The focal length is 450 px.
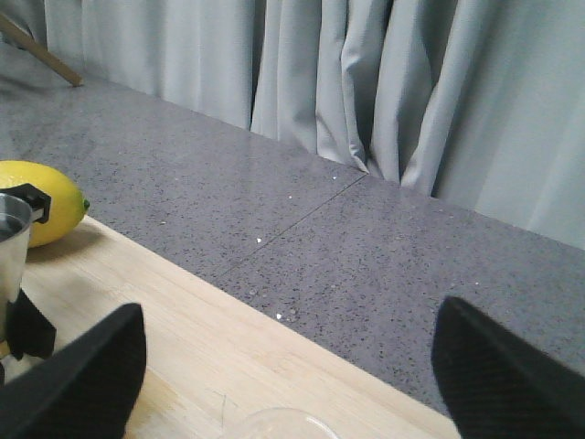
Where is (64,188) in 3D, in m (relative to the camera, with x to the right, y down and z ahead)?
(-0.167, -0.015, 0.325)

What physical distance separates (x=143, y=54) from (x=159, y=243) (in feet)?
1.54

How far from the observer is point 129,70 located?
30.51 inches

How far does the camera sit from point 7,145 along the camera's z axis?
1.733 ft

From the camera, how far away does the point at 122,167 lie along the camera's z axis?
20.37 inches

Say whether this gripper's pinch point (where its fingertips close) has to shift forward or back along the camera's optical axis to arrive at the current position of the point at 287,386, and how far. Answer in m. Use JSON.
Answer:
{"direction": "forward", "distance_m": 0.143}

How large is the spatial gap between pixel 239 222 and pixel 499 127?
0.32 metres

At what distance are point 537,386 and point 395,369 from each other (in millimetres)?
247

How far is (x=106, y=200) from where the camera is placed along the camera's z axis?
0.45m

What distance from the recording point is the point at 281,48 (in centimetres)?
58.2

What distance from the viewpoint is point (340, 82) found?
552mm

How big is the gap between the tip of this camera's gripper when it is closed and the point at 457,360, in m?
0.04

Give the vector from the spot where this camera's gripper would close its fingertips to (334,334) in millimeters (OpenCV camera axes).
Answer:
(27, 59, 210)

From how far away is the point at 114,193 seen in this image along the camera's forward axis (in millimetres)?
463

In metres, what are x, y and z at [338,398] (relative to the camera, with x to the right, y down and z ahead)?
(0.024, 0.108, 0.257)

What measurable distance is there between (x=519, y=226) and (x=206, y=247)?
14.21 inches

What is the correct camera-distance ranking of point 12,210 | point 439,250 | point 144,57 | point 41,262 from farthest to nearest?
point 144,57 → point 439,250 → point 41,262 → point 12,210

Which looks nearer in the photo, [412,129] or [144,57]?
[412,129]

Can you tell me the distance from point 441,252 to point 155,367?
0.30m

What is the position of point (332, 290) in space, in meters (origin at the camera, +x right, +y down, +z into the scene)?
(0.030, 0.067, 0.372)

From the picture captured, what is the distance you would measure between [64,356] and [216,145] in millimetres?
541

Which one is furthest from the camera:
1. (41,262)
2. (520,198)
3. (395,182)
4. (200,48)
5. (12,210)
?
(200,48)

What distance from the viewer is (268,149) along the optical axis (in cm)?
62.1

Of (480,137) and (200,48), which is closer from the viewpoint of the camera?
(480,137)

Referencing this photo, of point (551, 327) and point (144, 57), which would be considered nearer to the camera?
point (551, 327)

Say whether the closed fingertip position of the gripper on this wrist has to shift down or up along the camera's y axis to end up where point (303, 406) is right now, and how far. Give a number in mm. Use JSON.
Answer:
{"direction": "down", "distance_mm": 77}

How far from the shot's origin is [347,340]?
0.32 metres
